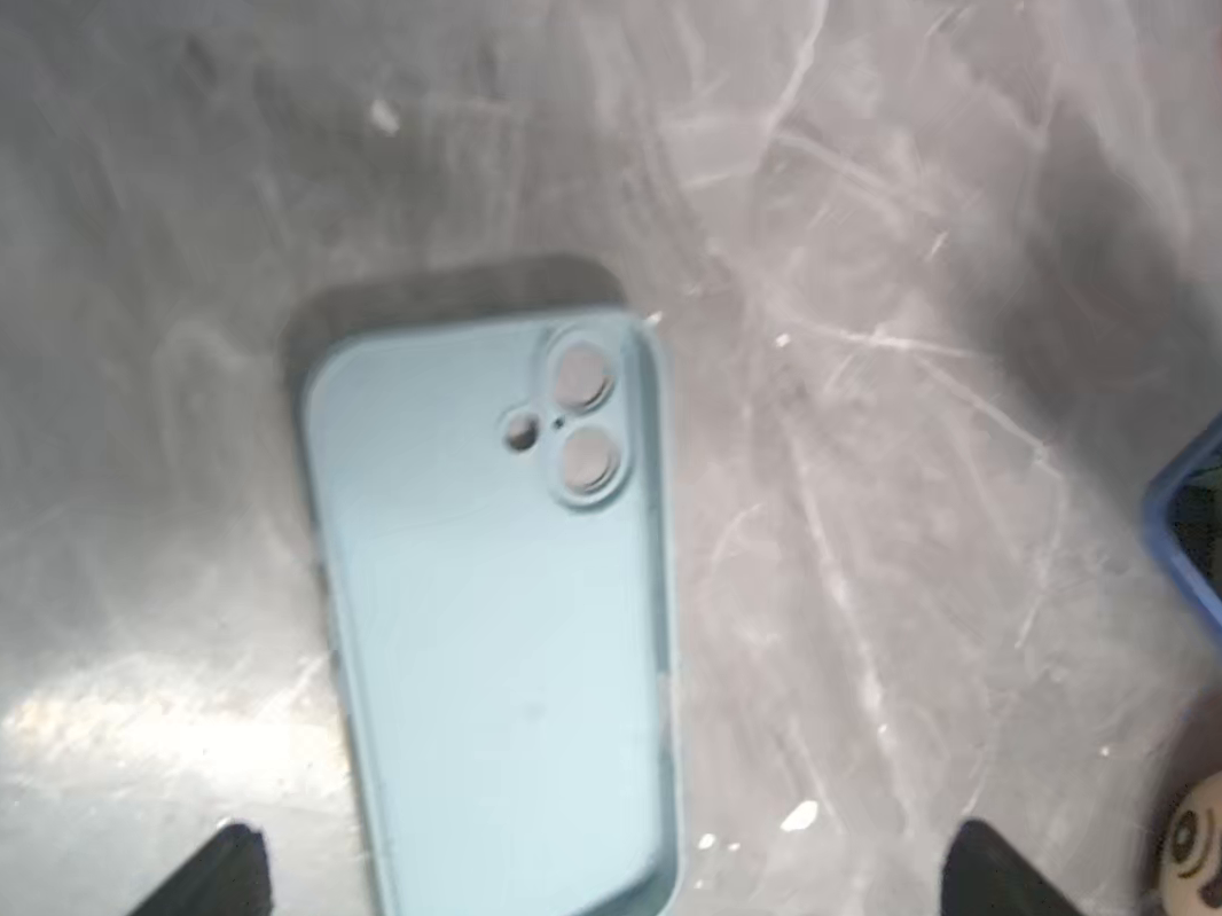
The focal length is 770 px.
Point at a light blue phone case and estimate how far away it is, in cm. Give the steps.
Location: (500, 580)
Opposite edges: (344, 692), (672, 653)
Size in pixels = √((672 − 344)² + (692 − 653)²) = 330 px
Actual size ≈ 8.0 cm
Distance from the camera = focal length × actual size / size in pixels = 770 × 8.0 / 330 = 18.7 cm
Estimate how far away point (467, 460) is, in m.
0.16
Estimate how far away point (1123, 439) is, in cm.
29.1
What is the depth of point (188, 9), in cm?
12.4
